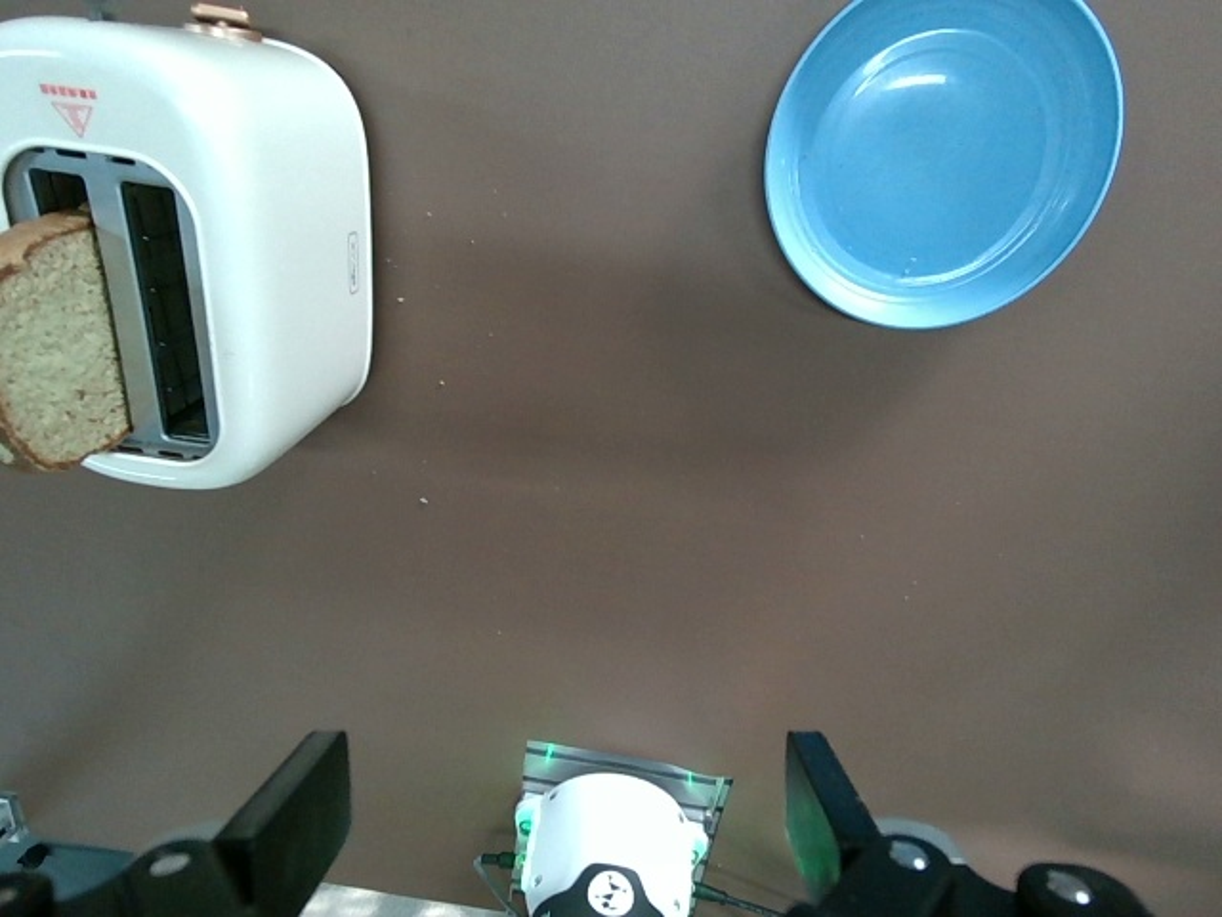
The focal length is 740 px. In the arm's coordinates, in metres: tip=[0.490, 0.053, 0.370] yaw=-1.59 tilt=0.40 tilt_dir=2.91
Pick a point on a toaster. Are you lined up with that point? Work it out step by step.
Toaster: at (205, 138)
Spot straight below the gripper: (648, 298)
Error right in the picture ~ -0.185 m
Error up in the picture ~ 0.113 m
Picture right, in the arm's axes = (cos(yaw), sin(yaw)) = (cos(-1.59), sin(-1.59)) = (-0.019, -1.000)
Picture up, in the arm's axes = (-sin(yaw), cos(yaw)) = (1.000, -0.019)
Move = error right * picture right + error up * picture up = -0.185 * (-0.019, -1.000) + 0.113 * (1.000, -0.019) = (0.117, 0.183) m
Target = tip + move = (0.490, 0.053) + (0.117, 0.183) = (0.607, 0.236) m
Length of the move = sqrt(0.117**2 + 0.183**2) = 0.217 m
Lined up (within 0.02 m)? 0.217 >= 0.02, so no
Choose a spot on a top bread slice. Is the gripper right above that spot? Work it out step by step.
Top bread slice: at (62, 373)
Spot straight below the gripper: (648, 298)
Error right in the picture ~ -0.261 m
Error up in the picture ~ 0.018 m, after correcting for the viewing angle (in raw pixels, the point is below the landing spot)
Picture right, in the arm's axes = (cos(yaw), sin(yaw)) = (cos(-1.59), sin(-1.59)) = (-0.019, -1.000)
Picture up, in the arm's axes = (-sin(yaw), cos(yaw)) = (1.000, -0.019)
Move = error right * picture right + error up * picture up = -0.261 * (-0.019, -1.000) + 0.018 * (1.000, -0.019) = (0.023, 0.261) m
Target = tip + move = (0.490, 0.053) + (0.023, 0.261) = (0.513, 0.314) m
Length of the move = sqrt(0.023**2 + 0.261**2) = 0.262 m
Lined up (within 0.02 m)? 0.262 >= 0.02, so no
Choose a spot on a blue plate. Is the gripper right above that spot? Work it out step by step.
Blue plate: at (944, 138)
Spot straight below the gripper: (648, 298)
Error right in the picture ~ 0.177 m
Error up in the picture ~ 0.096 m
Picture right, in the arm's axes = (cos(yaw), sin(yaw)) = (cos(-1.59), sin(-1.59)) = (-0.019, -1.000)
Picture up, in the arm's axes = (-sin(yaw), cos(yaw)) = (1.000, -0.019)
Move = error right * picture right + error up * picture up = 0.177 * (-0.019, -1.000) + 0.096 * (1.000, -0.019) = (0.093, -0.179) m
Target = tip + move = (0.490, 0.053) + (0.093, -0.179) = (0.583, -0.126) m
Length of the move = sqrt(0.093**2 + (-0.179)**2) = 0.202 m
Lined up (within 0.02 m)? 0.202 >= 0.02, so no
